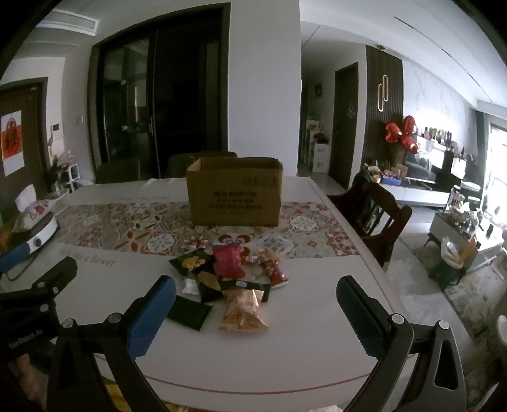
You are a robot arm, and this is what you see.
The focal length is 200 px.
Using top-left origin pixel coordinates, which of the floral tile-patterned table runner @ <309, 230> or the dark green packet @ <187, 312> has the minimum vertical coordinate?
The floral tile-patterned table runner
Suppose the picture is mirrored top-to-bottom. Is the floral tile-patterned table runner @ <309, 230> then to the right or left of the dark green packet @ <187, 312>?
Right
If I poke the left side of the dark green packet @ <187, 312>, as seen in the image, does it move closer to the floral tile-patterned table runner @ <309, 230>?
Yes
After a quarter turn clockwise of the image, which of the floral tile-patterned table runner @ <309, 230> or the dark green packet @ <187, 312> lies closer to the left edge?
The dark green packet
